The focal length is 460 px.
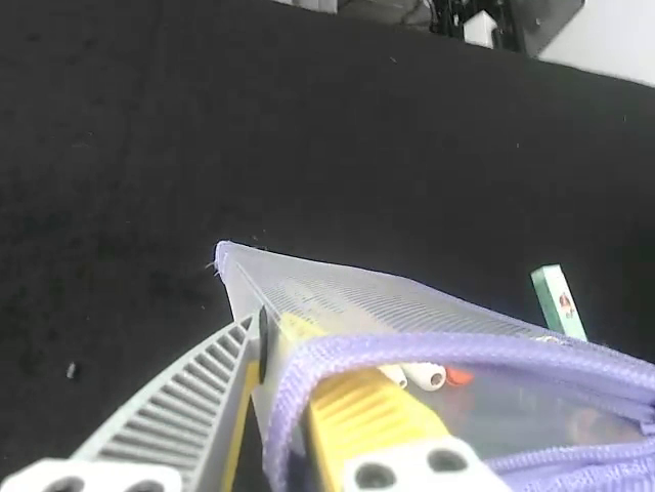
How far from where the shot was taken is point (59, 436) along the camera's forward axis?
262 mm

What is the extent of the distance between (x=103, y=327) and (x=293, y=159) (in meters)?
0.172

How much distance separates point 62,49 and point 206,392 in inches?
13.61

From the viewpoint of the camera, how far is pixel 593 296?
1.171ft

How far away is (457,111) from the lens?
389 millimetres

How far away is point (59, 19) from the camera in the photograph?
13.97 inches

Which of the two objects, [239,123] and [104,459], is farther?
[239,123]

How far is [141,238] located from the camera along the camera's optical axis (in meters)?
0.309

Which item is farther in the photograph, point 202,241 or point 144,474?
point 202,241

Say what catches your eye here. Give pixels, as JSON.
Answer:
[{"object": "pouch", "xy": [430, 328]}]

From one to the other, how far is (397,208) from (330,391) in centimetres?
26.5

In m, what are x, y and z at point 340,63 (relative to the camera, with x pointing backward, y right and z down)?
(-0.382, 0.020, -0.145)

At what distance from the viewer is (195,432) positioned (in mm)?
86

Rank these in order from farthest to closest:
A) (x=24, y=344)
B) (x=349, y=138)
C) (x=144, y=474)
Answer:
(x=349, y=138) > (x=24, y=344) > (x=144, y=474)

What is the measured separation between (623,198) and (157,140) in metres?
0.381

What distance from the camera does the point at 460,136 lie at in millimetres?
383

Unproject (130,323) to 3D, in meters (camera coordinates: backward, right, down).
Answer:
(-0.290, -0.115, 0.051)

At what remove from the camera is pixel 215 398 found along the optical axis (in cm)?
9.6
